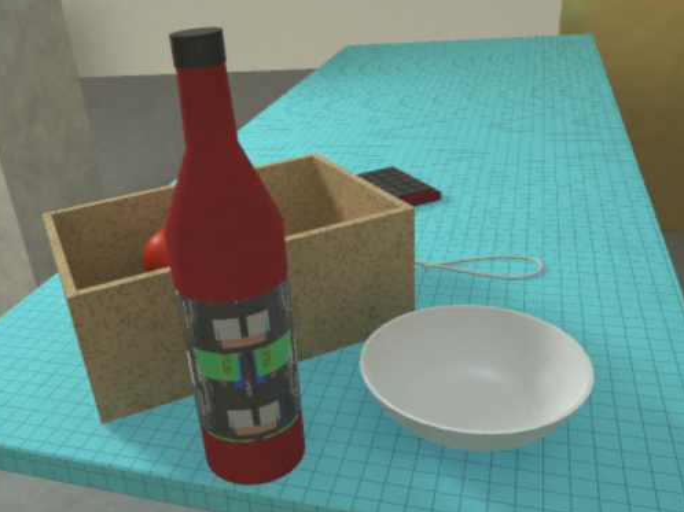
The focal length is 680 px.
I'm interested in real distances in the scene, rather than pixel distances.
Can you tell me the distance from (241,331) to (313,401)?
0.531 ft

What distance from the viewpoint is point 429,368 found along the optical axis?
0.577 m

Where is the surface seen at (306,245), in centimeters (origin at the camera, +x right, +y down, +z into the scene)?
(-2.9, -0.9, 57.0)

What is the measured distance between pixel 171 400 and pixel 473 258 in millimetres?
375

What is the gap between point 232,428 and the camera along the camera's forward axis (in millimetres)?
453

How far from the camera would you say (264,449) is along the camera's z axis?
0.464 m

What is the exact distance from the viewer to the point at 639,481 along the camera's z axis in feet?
1.544

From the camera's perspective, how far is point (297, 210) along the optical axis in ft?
2.545

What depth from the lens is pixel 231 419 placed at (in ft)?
1.475

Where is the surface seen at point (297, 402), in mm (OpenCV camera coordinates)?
(-31, 104, 477)

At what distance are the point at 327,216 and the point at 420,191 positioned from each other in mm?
212

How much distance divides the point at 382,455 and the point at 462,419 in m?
0.070

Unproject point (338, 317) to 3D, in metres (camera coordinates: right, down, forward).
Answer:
(-0.003, 0.056, 0.614)

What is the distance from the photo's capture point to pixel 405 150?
1.149 m

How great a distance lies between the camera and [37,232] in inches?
69.09

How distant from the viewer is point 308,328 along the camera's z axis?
603mm

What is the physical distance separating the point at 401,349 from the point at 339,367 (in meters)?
0.062
